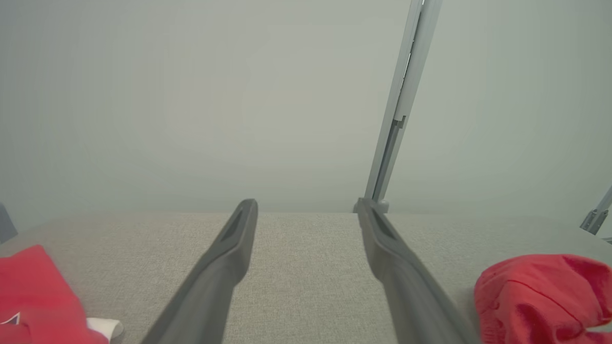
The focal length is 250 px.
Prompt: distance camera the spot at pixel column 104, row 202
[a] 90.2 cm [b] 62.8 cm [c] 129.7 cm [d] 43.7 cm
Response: [b] 62.8 cm

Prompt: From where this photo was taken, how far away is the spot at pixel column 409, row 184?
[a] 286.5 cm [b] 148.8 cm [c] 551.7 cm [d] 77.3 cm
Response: [d] 77.3 cm

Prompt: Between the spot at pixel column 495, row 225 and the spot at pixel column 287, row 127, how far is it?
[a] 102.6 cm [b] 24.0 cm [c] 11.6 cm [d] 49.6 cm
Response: [d] 49.6 cm

